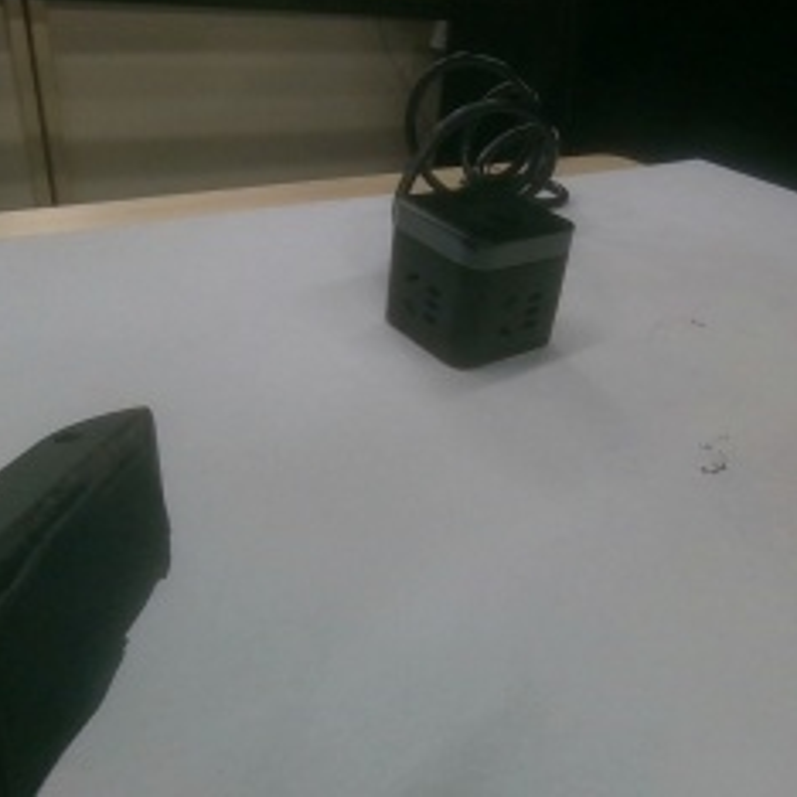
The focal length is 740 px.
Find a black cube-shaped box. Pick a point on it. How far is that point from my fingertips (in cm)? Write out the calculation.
Where the fingertips would meet: pixel (495, 437), depth ~ 11.4 cm
Black cube-shaped box: pixel (478, 243), depth ~ 28.3 cm
Ahead = object depth - fingertip depth = 28.3 - 11.4 = 16.9 cm
Right of the fingertips ~ 0.8 cm
Down from the fingertips ~ -6.3 cm
Distance = sqrt(ahead**2 + right**2 + down**2) = sqrt(16.9**2 + 0.8**2 + (-6.3)**2) = 18.1 cm
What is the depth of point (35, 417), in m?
0.252
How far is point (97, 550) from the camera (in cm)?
7.2
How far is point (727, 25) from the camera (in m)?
0.916
